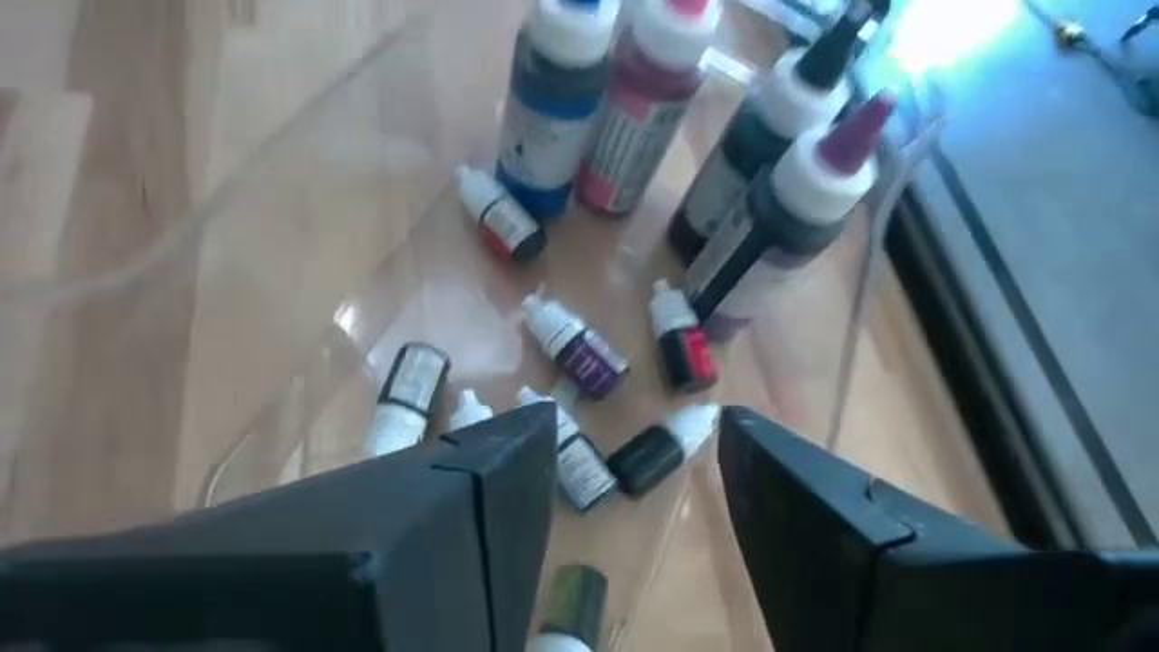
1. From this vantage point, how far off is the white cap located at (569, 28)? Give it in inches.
7.2
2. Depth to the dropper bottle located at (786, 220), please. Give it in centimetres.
18.7
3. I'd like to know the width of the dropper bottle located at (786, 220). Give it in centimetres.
3.3
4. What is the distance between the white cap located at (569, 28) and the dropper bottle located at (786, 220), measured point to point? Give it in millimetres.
91
